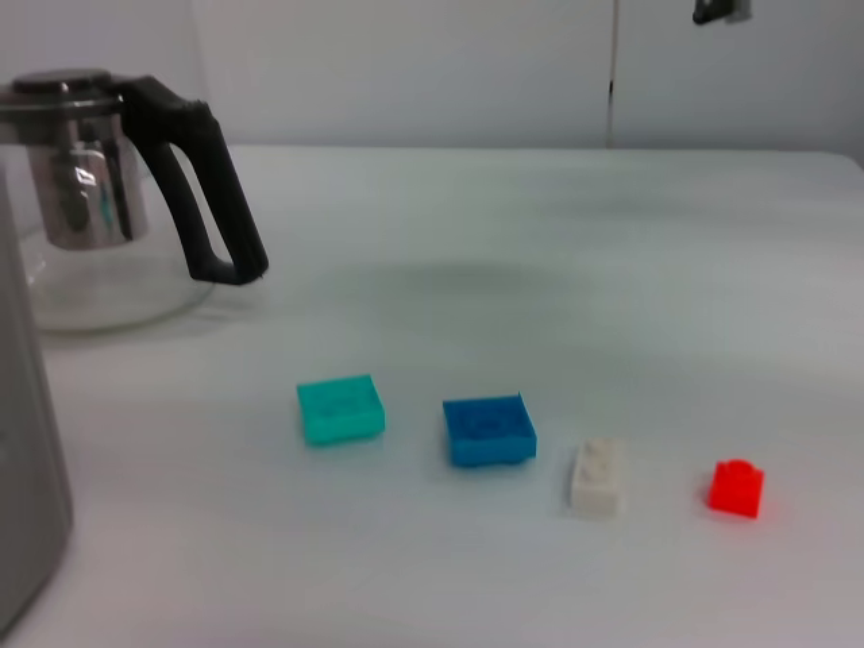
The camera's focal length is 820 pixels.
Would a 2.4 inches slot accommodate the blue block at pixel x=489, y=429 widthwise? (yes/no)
Yes.

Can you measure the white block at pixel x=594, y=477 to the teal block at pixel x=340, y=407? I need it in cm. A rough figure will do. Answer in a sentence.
As the crow flies, the white block at pixel x=594, y=477 to the teal block at pixel x=340, y=407 is 10 centimetres.

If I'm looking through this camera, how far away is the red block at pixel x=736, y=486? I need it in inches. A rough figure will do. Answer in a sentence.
From the viewpoint of this photo, the red block at pixel x=736, y=486 is 11 inches away.

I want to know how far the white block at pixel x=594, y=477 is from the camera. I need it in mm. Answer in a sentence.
The white block at pixel x=594, y=477 sits 284 millimetres from the camera.

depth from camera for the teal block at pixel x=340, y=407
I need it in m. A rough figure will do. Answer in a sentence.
Relative to the camera, the teal block at pixel x=340, y=407 sits at a depth of 0.33 metres.

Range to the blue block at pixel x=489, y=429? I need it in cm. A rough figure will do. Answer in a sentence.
The distance from the camera to the blue block at pixel x=489, y=429 is 31 centimetres.

